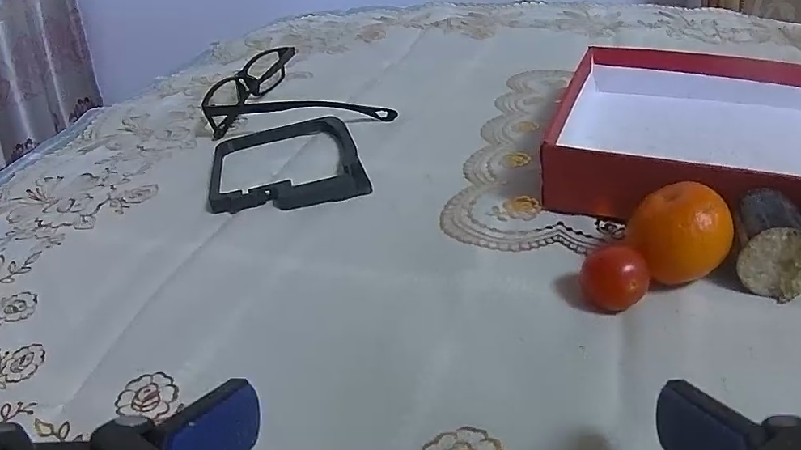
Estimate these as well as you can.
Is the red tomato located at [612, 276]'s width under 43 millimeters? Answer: Yes.
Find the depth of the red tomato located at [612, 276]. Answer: Looks like 217 millimeters.
